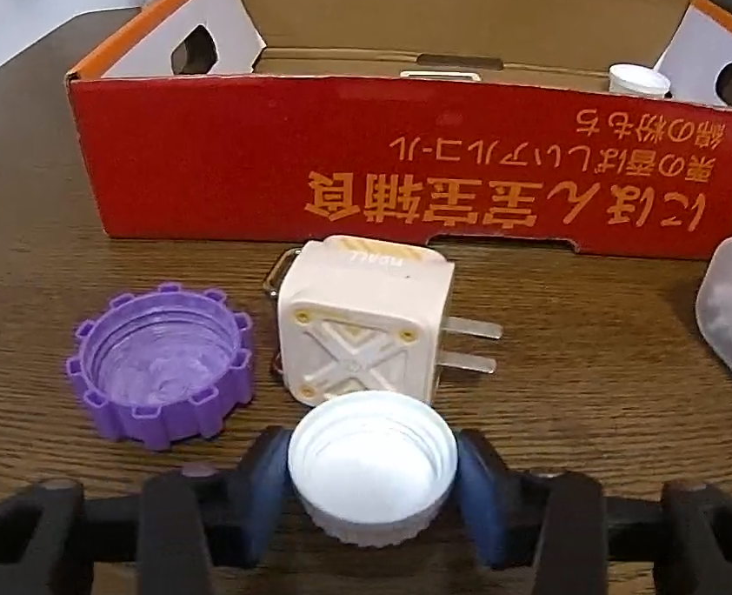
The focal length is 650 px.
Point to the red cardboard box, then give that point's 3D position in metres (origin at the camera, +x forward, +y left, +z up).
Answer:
[466, 188], at (0.231, -0.036, 0.039)

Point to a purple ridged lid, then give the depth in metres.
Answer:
(162, 364), 0.176 metres

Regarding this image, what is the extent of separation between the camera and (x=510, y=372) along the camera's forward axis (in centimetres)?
20.0

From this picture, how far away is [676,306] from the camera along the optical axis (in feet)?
0.73

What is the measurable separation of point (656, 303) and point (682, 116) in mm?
70

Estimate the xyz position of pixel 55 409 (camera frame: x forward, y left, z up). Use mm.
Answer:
(184, 97, -35)

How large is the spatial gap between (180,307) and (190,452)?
0.04 metres

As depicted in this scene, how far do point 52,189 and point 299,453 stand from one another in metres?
0.22

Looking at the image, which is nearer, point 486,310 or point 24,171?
point 486,310

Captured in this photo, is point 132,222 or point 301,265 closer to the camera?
point 301,265

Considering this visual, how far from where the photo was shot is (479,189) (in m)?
0.23

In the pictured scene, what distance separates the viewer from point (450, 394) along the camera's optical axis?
0.19m

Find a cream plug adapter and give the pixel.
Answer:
(367, 331)

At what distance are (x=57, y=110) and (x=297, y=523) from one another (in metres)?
0.33

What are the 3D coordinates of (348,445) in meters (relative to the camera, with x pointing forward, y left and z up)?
(0.139, 0.004, -0.032)

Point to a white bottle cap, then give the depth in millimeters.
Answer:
(371,471), 136 millimeters

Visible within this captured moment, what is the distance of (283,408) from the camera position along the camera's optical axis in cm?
18.6

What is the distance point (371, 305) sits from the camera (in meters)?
0.16

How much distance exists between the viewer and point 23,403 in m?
0.18

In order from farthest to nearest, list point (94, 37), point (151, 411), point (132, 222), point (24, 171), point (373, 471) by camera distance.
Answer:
point (94, 37) → point (24, 171) → point (132, 222) → point (151, 411) → point (373, 471)

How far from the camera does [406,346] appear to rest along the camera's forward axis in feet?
0.53
